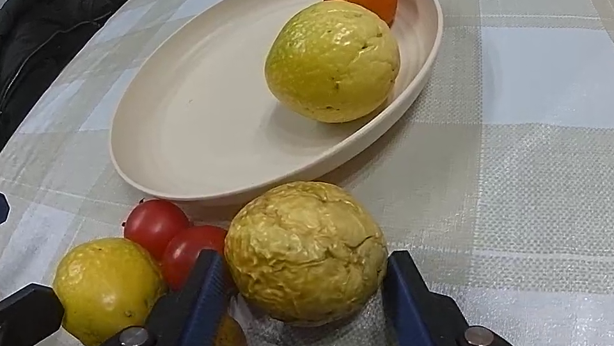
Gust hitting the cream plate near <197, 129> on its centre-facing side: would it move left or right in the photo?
left
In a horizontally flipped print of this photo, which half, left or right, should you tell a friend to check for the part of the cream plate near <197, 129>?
right
